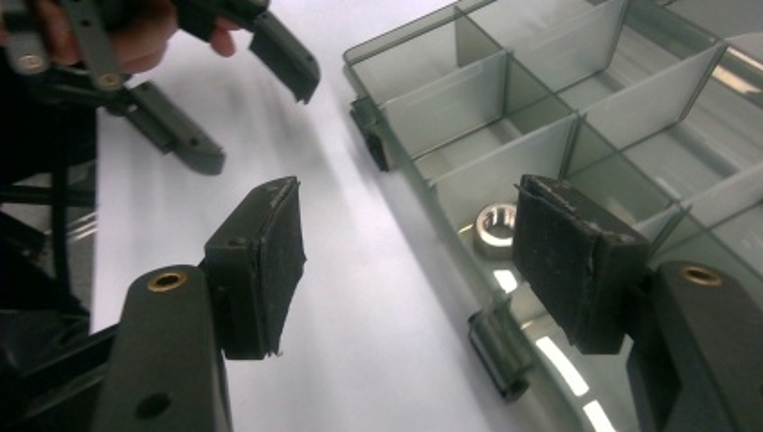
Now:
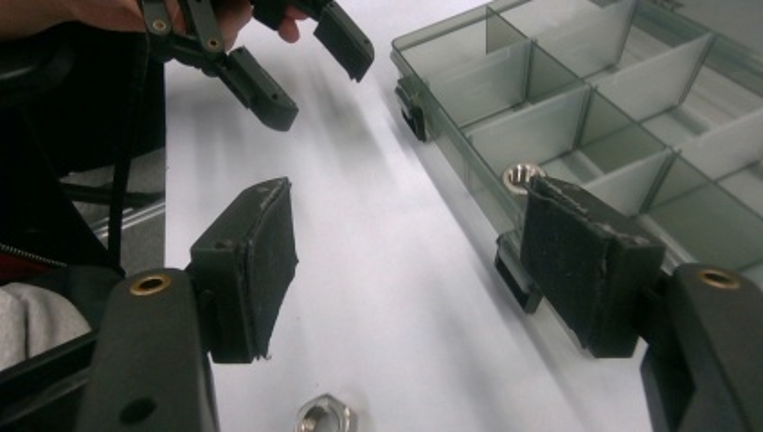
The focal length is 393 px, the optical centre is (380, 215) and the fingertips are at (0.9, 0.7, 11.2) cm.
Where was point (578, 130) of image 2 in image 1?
[565, 160]
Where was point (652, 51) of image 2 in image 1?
[645, 52]
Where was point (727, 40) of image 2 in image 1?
[740, 52]
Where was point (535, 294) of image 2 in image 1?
[519, 386]
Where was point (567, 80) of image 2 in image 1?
[550, 95]
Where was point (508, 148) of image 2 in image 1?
[482, 189]
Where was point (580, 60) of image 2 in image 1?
[565, 68]
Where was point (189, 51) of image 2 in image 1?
[79, 90]
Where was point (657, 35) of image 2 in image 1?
[651, 36]
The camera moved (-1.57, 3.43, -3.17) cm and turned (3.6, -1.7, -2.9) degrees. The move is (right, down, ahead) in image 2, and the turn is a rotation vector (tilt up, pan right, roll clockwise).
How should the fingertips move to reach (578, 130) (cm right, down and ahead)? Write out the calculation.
Match in image 1: (565, 160)
Lens distortion: small
Without the rotation = (565, 160) rotated by (-3.6, 1.7, 2.9) degrees = (580, 194)
Parallax in y = 194 − 130 = 64 px
Pixels from centre = 194 − 215 = -21 px
Depth = (focal length × move down − pixels from centre × move ahead) / parallax = (393 × 3.43 − (-21) × (-3.17)) / 64 = (1347.99 − 66.57) / 64 = 1281.42 / 64 = 20.0 cm
Right of the camera = (x − centre x) × depth / focal length = (578 − 380) × 20.0 / 393 = 10.1 cm
Down from the camera = (y − centre y) × depth / focal length = (130 − 215) × 20.0 / 393 = -4.3 cm
From the fingertips = (right, down, depth) − fingertips = (10.1, -4.3, 20.0) − (0.9, 0.7, 11.2) = (9.2, -5.0, 8.8) cm
Would closing now pinch that exact spot? no
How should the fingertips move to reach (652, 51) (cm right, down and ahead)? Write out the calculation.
Match in image 1: (645, 52)
Lens distortion: small
Without the rotation = (645, 52) rotated by (-3.6, 1.7, 2.9) degrees = (663, 91)
Parallax in y = 91 − 51 = 40 px
Pixels from centre = 91 − 215 = -124 px
Depth = (focal length × move down − pixels from centre × move ahead) / parallax = (393 × 3.43 − (-124) × (-3.17)) / 40 = (1347.99 − 393.08) / 40 = 954.91 / 40 = 23.9 cm
Right of the camera ≈ 16.7 cm
Down from the camera ≈ -10.1 cm
From the fingertips = (right, down, depth) − fingertips = (16.7, -10.1, 23.9) − (0.9, 0.7, 11.2) = (15.8, -10.8, 12.7) cm
Would closing now pinch that exact spot? no
